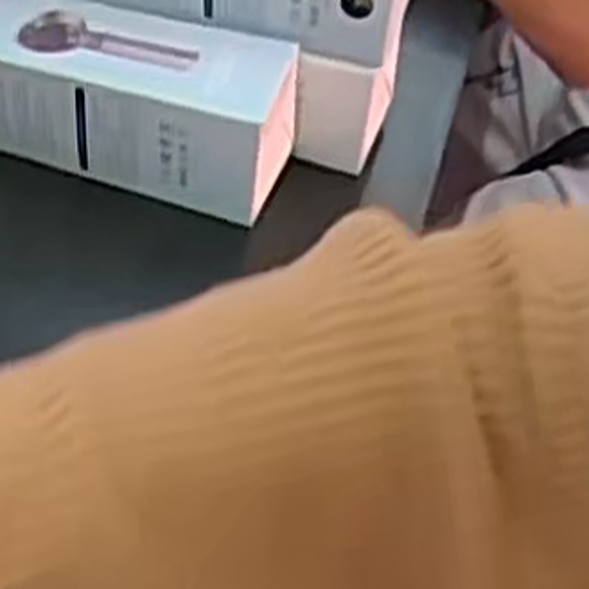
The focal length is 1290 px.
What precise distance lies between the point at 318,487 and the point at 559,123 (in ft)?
2.490

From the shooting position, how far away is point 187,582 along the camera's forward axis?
0.340 m

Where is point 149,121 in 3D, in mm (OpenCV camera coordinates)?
(-62, -74, 554)

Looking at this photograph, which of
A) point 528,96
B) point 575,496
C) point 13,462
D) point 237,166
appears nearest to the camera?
point 13,462

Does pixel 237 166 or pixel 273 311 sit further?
pixel 237 166

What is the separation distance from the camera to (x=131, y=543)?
327 millimetres

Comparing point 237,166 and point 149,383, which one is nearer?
point 149,383

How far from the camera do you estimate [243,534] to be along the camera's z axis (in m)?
0.342

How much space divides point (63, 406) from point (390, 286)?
9.5 cm

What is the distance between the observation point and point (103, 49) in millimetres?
560

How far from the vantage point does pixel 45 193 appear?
1.915 feet

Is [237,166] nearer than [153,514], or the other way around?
[153,514]

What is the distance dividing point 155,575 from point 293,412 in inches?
2.21

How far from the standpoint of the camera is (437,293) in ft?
1.163

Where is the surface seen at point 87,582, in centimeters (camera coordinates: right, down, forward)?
(-5.3, 7.3, 32.3)

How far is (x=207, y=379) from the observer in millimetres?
337

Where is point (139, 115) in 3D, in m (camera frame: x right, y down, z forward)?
(-0.066, -0.076, 0.553)

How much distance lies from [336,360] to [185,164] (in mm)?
242

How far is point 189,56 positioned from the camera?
22.44 inches

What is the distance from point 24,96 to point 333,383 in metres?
0.276

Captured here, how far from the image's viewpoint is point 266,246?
58.2cm

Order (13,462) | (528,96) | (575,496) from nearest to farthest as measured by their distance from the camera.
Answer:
(13,462) → (575,496) → (528,96)
